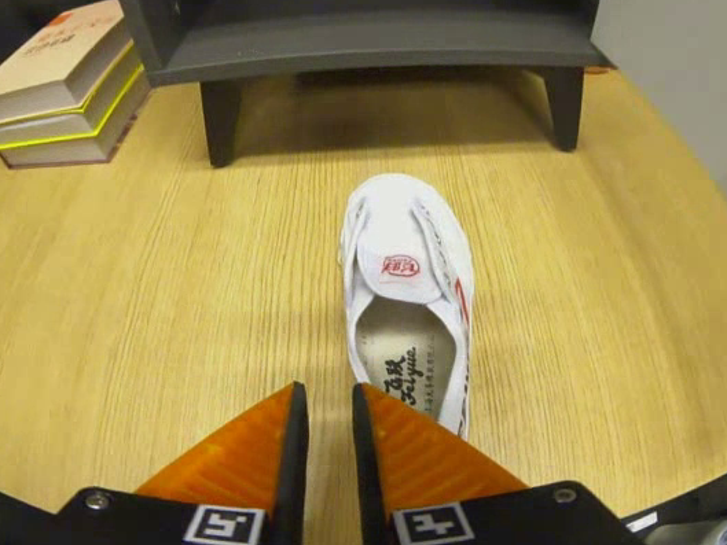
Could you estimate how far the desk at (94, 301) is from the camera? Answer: Approx. 0.280 m
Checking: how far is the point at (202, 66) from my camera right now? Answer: Approx. 0.245 m
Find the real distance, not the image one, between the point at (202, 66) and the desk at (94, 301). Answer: Approx. 0.202 m
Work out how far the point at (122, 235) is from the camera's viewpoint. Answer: Approx. 0.315 m
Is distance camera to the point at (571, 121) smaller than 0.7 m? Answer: Yes
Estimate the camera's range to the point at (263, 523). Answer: Approx. 0.071 m
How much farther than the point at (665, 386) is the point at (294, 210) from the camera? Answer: Approx. 0.095 m
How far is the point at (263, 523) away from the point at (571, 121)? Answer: Approx. 0.377 m
